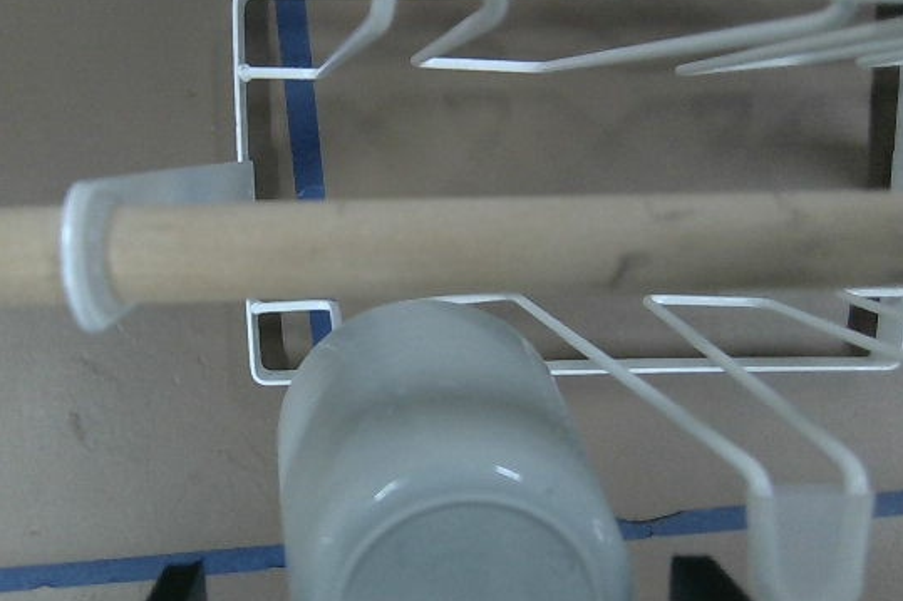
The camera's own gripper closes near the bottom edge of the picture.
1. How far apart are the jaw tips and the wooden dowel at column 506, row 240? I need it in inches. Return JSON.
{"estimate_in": 3.5}
